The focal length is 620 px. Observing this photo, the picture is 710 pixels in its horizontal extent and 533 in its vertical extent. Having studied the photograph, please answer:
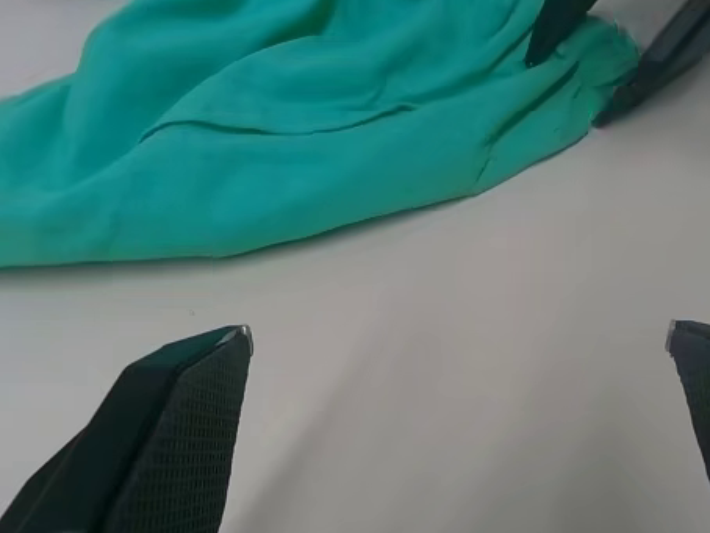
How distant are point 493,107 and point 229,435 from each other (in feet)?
0.569

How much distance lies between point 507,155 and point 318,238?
75 mm

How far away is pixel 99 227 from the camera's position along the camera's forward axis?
0.705ft

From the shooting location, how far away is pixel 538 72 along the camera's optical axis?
9.26 inches

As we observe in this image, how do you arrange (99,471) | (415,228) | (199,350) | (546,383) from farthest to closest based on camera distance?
(415,228)
(546,383)
(199,350)
(99,471)

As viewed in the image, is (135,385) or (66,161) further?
(66,161)

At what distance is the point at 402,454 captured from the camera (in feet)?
0.536

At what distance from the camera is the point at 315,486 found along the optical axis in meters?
0.161

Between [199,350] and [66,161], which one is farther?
[66,161]

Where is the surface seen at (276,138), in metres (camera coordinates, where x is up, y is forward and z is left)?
(0.046, 0.230, 0.028)

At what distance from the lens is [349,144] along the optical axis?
0.223 meters

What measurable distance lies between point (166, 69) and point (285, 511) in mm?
179

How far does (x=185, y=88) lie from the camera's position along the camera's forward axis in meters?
0.255

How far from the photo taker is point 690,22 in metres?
0.204

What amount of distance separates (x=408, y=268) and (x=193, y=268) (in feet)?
0.247

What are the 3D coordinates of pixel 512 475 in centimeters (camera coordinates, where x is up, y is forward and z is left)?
(-5.3, 15.2, -4.0)

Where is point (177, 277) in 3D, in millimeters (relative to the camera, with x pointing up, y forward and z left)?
(-4, 219, 61)

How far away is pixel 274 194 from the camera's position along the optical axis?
0.706ft

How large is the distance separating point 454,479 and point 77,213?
0.150 meters

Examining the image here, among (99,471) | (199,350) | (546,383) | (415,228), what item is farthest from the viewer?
(415,228)

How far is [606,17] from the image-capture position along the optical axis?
27.3cm

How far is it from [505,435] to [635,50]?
0.166 m

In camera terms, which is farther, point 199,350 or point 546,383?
point 546,383
